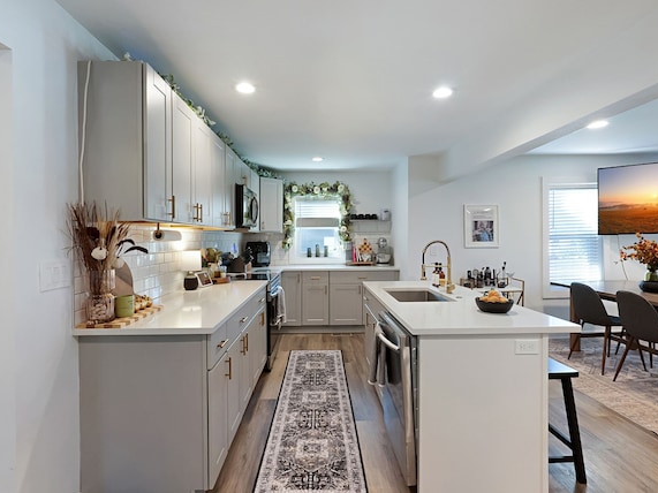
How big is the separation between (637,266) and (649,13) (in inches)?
172

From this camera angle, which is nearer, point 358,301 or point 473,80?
point 473,80

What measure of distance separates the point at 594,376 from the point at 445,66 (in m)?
3.31

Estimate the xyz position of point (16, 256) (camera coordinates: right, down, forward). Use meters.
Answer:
(-1.27, 0.04, 1.40)

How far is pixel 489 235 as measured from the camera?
497 cm

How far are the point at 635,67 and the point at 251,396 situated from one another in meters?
3.38

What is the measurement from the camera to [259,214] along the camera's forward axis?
516cm

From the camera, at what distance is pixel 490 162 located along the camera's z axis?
3.62 meters

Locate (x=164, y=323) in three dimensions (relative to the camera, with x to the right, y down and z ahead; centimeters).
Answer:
(-86, 40, 182)

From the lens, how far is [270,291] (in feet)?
12.2

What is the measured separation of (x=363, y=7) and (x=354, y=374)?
3043mm

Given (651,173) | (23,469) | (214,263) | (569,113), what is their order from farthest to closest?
(651,173), (214,263), (569,113), (23,469)

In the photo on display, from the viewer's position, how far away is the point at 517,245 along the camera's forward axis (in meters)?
4.97

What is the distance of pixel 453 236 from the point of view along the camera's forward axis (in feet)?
16.2

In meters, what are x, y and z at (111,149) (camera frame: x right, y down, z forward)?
(-1.11, -0.49, 1.77)

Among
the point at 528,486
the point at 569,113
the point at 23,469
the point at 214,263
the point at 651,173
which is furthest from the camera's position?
the point at 651,173

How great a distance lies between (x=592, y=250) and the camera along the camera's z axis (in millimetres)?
5000

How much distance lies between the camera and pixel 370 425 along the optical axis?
2574mm

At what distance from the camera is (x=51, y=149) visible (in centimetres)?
158

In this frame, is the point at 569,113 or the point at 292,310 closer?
the point at 569,113

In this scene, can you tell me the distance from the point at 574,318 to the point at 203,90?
15.2 feet

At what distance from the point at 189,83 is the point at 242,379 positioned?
2.13 m
